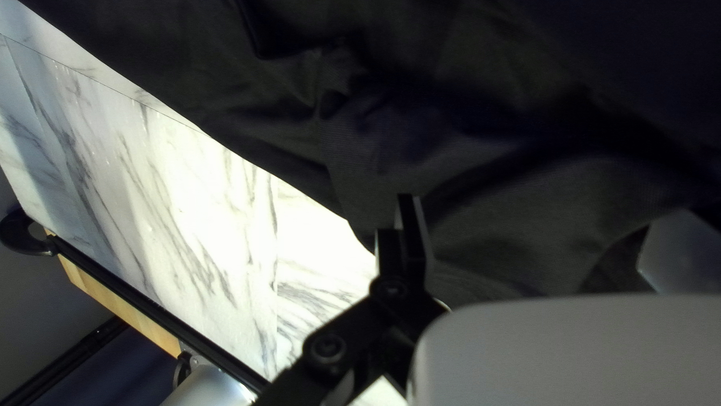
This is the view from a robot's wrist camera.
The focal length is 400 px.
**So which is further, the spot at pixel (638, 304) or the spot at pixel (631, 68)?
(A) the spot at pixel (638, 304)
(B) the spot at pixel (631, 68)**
(B)

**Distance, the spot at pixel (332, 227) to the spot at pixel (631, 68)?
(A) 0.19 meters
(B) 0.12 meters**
(A)

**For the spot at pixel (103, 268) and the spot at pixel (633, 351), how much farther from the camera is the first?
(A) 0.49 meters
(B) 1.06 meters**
(A)

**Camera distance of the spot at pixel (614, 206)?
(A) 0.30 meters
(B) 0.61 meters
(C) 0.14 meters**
(C)

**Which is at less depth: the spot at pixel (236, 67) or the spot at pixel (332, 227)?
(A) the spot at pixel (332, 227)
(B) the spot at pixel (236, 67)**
(B)

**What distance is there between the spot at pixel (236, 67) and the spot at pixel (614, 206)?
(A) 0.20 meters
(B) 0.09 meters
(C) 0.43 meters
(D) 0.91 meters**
(A)

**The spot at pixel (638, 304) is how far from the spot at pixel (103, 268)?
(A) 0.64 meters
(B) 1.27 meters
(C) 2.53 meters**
(A)

